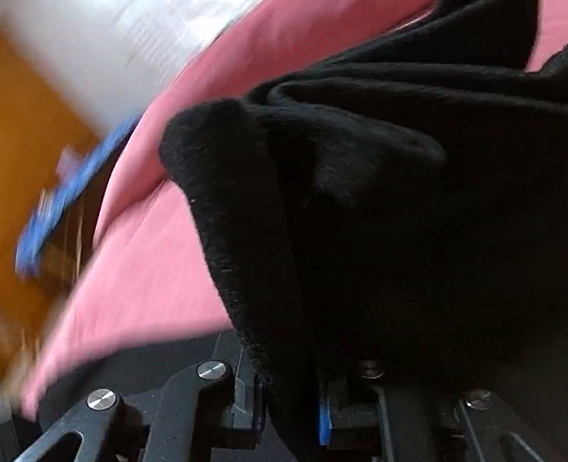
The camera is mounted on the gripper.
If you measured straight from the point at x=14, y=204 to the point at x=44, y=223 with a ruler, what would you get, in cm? It comes to 50.4 cm.
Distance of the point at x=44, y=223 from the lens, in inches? It's 96.3 in away.
